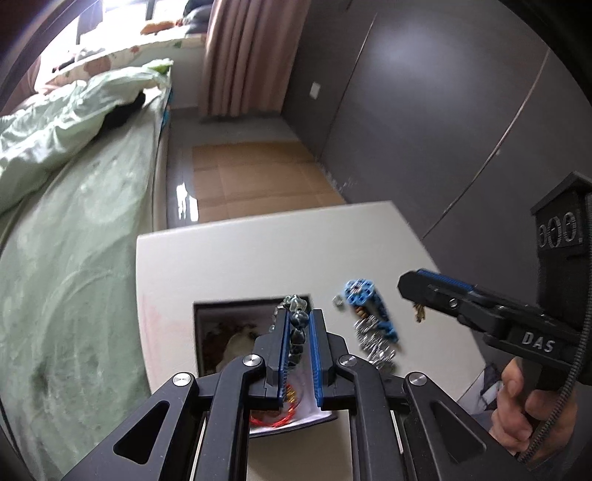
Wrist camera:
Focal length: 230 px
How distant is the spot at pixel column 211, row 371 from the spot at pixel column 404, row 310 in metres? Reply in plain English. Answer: The spot at pixel column 404, row 310 and the spot at pixel column 211, row 371 are 0.249 m apart.
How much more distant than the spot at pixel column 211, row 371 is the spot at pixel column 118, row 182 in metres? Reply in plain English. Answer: Taking the spot at pixel column 211, row 371 as the reference, the spot at pixel column 118, row 182 is farther away by 0.124 m.
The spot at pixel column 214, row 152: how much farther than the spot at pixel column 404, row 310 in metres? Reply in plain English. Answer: Along the optical axis, the spot at pixel column 214, row 152 is offset behind the spot at pixel column 404, row 310 by 0.800 m.
